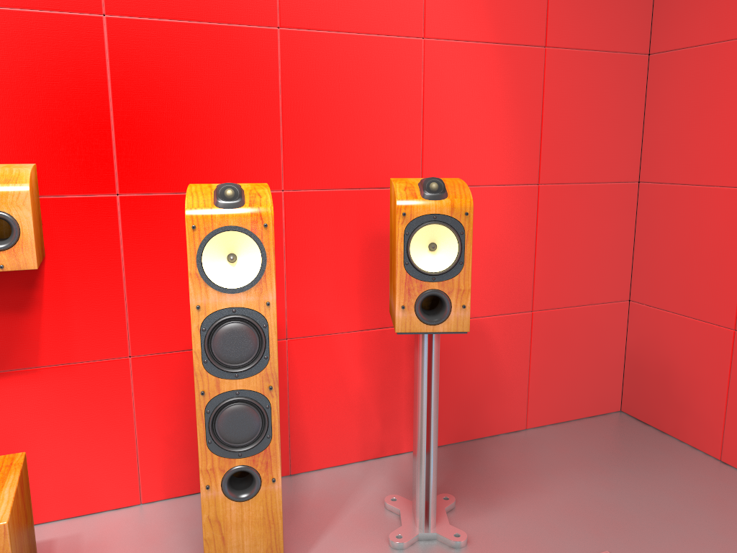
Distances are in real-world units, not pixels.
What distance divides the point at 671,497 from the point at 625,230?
3.49ft

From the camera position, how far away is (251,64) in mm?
1958

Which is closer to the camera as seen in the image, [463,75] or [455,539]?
[455,539]

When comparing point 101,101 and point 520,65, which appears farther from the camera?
point 520,65

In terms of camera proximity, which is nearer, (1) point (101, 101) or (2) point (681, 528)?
(1) point (101, 101)

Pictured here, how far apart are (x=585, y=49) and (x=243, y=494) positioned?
1975 mm

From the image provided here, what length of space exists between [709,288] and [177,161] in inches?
75.6

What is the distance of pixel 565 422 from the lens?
2.70 m

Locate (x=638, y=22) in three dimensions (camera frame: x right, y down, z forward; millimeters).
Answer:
(1047, -985, 2478)

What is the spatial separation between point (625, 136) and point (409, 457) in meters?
1.52

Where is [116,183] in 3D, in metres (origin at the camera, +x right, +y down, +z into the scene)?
(-0.74, -0.27, 1.88)

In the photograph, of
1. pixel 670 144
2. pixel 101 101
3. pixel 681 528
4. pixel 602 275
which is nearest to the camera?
pixel 101 101

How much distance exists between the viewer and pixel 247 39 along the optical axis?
6.37 ft

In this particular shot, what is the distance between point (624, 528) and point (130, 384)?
1.58 metres

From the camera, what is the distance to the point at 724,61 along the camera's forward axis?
7.31 feet

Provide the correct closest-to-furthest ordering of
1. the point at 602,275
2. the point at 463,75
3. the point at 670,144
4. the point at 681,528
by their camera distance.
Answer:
1. the point at 681,528
2. the point at 463,75
3. the point at 670,144
4. the point at 602,275

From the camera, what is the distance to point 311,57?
79.6 inches

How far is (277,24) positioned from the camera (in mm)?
1966

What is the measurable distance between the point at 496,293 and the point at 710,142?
0.93m

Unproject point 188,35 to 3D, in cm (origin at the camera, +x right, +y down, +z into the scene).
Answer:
(-53, -71, 188)

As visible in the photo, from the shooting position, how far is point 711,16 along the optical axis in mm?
2261

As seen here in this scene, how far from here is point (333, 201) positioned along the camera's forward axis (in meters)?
2.14

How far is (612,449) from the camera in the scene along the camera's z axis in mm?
2454
